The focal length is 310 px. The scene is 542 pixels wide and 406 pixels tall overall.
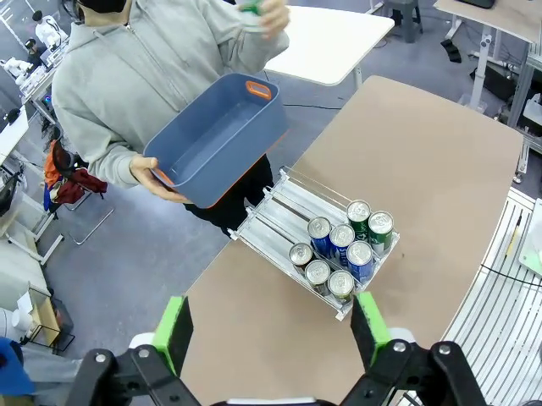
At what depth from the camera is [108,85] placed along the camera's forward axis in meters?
0.58

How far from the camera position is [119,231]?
222.9cm

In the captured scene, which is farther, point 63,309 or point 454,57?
point 454,57

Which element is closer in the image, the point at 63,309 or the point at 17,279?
the point at 17,279

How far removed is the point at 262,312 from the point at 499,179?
0.74 m

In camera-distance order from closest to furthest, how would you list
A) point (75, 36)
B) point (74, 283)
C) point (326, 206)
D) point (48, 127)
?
1. point (75, 36)
2. point (326, 206)
3. point (74, 283)
4. point (48, 127)

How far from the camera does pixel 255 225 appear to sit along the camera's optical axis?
0.84m

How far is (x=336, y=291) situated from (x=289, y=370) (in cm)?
23.5

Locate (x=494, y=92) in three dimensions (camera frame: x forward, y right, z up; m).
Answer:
(1.833, 1.763, 0.897)

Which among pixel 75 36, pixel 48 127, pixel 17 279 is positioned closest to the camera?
pixel 75 36

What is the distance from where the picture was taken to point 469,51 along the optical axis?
2165 millimetres

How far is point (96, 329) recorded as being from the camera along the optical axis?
1.82 meters

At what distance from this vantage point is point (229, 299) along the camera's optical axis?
75.8 centimetres

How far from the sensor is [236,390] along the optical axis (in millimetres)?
632

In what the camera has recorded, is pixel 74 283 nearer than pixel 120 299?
No

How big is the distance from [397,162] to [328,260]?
356mm

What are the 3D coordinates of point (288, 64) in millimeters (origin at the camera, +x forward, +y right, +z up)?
(1190, 72, 595)

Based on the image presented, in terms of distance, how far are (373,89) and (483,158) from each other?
0.45m

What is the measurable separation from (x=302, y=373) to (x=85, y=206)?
2.69m

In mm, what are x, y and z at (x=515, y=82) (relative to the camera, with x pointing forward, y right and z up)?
(1800, 2039, 1033)

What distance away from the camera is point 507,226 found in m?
0.74

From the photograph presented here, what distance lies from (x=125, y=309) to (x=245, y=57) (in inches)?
71.65

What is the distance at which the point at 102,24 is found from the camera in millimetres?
523
